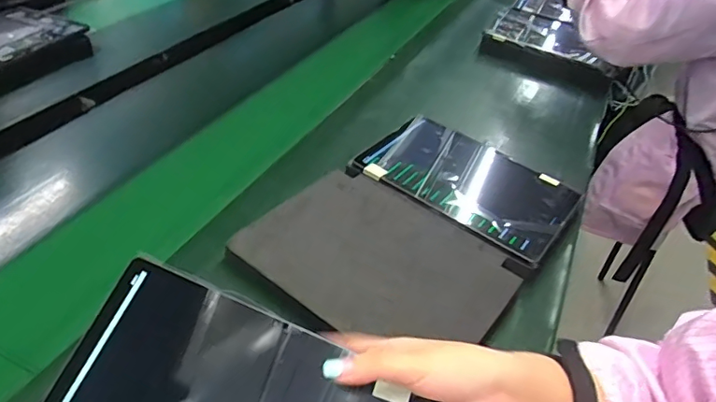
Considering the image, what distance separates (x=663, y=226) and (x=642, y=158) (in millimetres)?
196

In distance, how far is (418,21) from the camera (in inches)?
55.35

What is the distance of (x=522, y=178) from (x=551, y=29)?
0.67m

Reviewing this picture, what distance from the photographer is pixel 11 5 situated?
0.97 m

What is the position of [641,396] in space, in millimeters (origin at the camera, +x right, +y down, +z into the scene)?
(207, 143, 380)

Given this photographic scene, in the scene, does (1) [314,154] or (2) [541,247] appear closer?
(2) [541,247]

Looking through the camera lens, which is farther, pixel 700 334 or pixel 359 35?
pixel 359 35

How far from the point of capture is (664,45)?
3.039 feet

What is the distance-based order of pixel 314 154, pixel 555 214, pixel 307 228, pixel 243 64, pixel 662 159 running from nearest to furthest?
pixel 307 228 < pixel 555 214 < pixel 314 154 < pixel 662 159 < pixel 243 64

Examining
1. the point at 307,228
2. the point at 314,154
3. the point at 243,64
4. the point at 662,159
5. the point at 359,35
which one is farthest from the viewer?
the point at 243,64

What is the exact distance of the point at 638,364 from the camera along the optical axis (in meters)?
0.40

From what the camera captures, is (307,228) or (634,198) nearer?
(307,228)

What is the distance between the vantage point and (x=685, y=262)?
182.1 cm

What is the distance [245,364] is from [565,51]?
99.3 cm

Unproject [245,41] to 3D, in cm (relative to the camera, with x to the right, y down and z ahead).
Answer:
(-33.4, -47.3, 154.7)

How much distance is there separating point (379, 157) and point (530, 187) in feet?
0.66

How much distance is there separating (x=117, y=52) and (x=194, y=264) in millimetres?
1315

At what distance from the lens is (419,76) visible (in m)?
0.97

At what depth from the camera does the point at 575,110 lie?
96.3 cm

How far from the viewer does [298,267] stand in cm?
53.6

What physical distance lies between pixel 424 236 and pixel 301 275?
0.16m

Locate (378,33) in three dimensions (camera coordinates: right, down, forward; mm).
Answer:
(53, -444, 1380)

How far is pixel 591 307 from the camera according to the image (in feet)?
5.86
